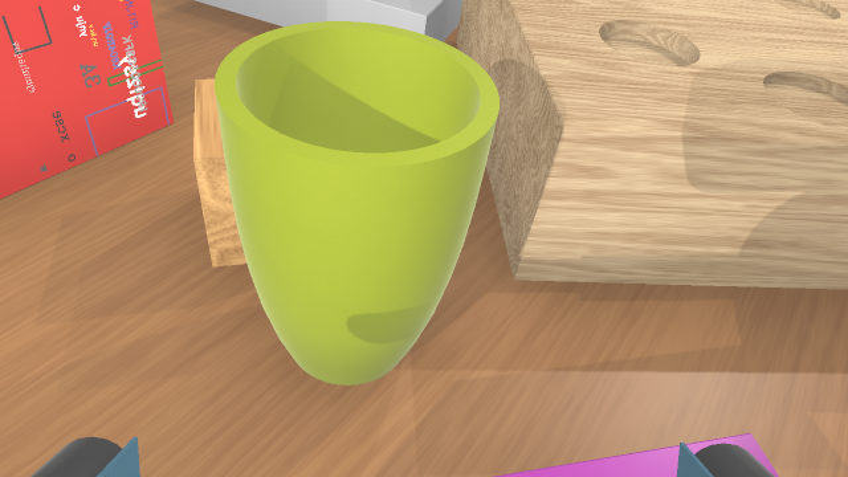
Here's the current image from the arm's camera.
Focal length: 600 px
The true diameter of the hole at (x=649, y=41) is 42 mm.
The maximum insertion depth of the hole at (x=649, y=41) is 8 mm.
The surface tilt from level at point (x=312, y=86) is 89°.
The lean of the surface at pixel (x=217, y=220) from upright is 0°.
